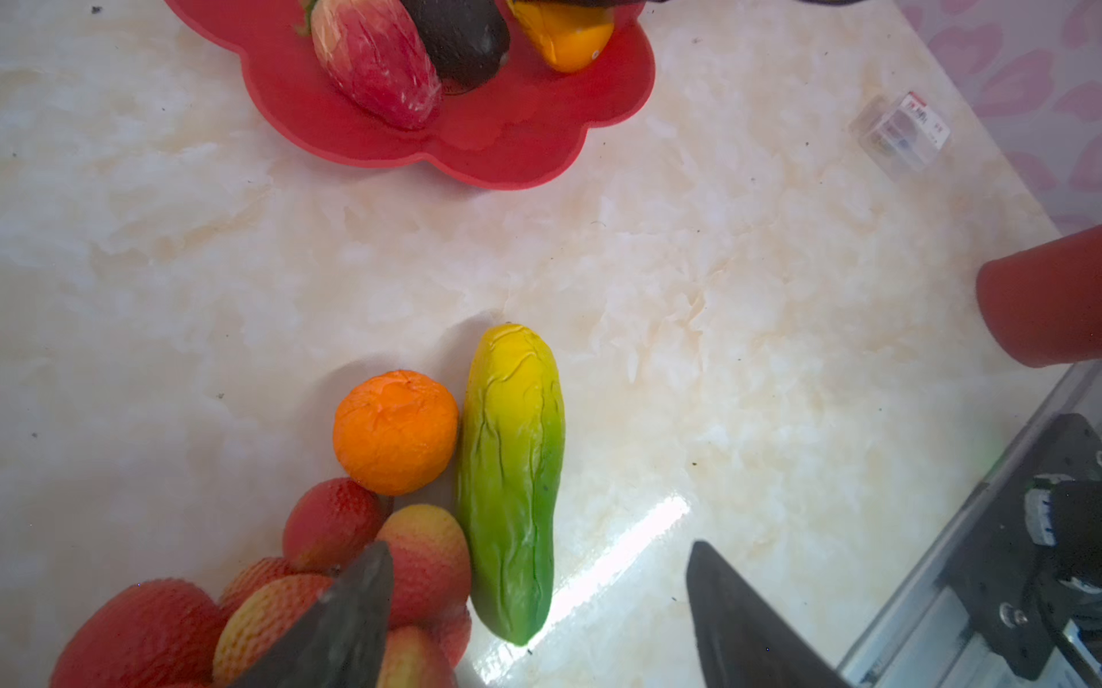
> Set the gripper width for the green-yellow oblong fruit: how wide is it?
0.043 meters
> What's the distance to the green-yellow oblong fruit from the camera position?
0.155 meters
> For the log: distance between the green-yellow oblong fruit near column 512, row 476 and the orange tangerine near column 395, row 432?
0.049 meters
